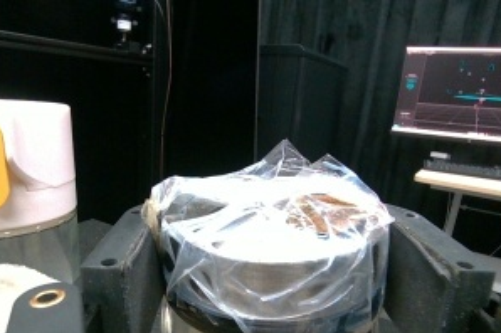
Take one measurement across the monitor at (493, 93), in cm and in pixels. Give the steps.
Real size ≈ 34.6 cm
Edge pixels: (492, 142), (495, 48)
Apparent size = √((495 − 492)² + (142 − 48)²) = 94 px
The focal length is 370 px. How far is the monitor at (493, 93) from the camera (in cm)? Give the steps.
Distance from the camera = focal length × real size ÷ apparent size = 370 × 34.6 ÷ 94 = 136.2 cm
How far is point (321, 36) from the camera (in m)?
1.935
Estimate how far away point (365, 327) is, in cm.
6.5
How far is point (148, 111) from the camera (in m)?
1.371
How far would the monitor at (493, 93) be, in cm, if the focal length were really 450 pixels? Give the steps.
Distance from the camera = focal length × real size ÷ apparent size = 450 × 34.6 ÷ 94 = 165.6 cm
